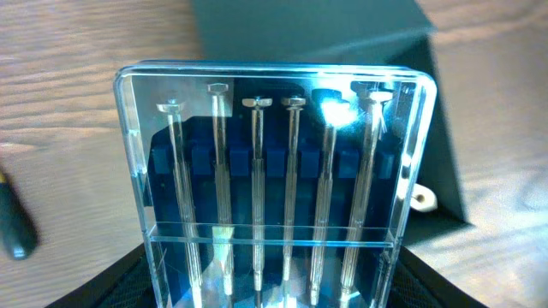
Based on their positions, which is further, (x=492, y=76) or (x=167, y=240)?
(x=492, y=76)

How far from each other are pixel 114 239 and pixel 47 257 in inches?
2.61

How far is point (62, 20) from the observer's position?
0.902 ft

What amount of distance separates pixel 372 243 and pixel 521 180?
0.388 meters

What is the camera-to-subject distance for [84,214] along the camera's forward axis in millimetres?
284

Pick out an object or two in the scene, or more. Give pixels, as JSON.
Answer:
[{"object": "clear case", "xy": [274, 198]}]

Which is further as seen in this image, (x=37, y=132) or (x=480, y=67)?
(x=480, y=67)

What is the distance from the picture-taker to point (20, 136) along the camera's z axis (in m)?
0.274

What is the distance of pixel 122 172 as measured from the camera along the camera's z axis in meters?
0.288

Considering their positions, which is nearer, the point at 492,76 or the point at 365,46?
the point at 365,46

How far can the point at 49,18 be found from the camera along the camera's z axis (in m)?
0.273

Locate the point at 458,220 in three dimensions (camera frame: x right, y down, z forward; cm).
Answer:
(17.2, 6.2, 26.0)

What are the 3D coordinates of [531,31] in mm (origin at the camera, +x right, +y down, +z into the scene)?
(318, -154, 344)

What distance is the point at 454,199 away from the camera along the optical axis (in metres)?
0.261

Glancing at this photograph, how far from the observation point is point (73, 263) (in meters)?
0.284

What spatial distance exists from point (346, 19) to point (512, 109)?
265 millimetres

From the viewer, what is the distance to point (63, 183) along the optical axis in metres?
0.280

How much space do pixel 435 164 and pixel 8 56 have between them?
17.06 inches
